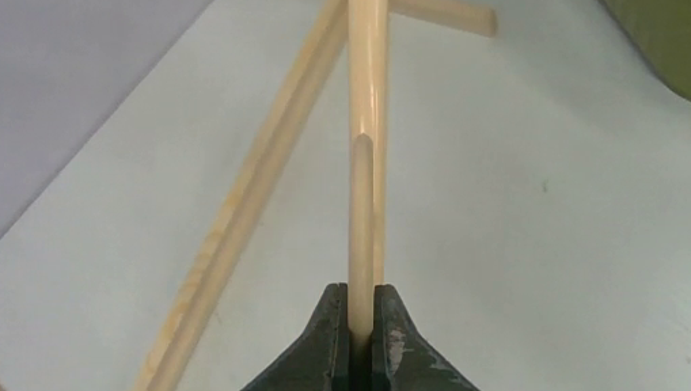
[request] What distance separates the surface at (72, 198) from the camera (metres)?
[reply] 0.612
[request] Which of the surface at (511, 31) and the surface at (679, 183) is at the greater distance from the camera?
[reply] surface at (511, 31)
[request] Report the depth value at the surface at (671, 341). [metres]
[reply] 0.395
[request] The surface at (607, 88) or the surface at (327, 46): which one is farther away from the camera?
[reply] surface at (327, 46)
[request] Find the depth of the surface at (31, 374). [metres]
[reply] 0.564
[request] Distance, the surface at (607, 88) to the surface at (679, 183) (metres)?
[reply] 0.094
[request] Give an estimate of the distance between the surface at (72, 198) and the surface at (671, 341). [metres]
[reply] 0.560
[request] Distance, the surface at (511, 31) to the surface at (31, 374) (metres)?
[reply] 0.545
